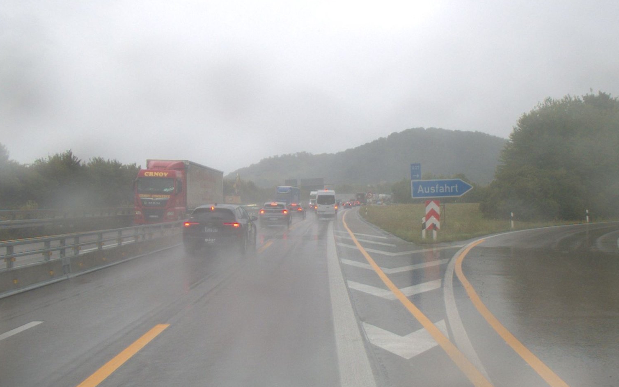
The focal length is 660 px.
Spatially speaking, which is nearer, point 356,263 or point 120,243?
point 120,243

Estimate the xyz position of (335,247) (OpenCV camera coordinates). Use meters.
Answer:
(0.91, 1.82, 23.32)

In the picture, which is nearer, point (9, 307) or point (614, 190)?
point (9, 307)

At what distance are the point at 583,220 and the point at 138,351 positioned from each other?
49768mm

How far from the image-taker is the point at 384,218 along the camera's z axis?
93.9ft

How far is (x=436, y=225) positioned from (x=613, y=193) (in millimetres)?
42065

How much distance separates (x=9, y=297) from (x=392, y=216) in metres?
19.7

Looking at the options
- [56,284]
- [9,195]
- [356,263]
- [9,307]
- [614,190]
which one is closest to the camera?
[9,307]

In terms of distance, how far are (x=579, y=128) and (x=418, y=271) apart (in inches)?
1833

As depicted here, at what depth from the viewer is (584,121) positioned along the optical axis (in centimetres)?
6702

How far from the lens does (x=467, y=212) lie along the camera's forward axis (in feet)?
92.3

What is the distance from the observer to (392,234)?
28591 millimetres

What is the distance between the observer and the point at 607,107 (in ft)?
252

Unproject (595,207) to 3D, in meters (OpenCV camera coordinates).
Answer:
(26.76, 1.21, 61.19)

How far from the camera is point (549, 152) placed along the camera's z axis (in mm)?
62210

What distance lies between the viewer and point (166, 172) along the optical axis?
4089cm

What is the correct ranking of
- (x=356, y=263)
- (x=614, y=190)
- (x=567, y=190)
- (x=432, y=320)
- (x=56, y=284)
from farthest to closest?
(x=614, y=190), (x=567, y=190), (x=356, y=263), (x=56, y=284), (x=432, y=320)

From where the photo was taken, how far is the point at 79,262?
46.1 feet

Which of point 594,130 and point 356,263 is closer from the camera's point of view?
point 356,263

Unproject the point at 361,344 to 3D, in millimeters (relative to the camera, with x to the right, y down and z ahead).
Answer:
(567, 1562, 7157)

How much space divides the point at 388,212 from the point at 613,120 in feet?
164

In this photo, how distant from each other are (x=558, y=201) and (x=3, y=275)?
54670mm

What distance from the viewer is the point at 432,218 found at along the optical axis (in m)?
28.4
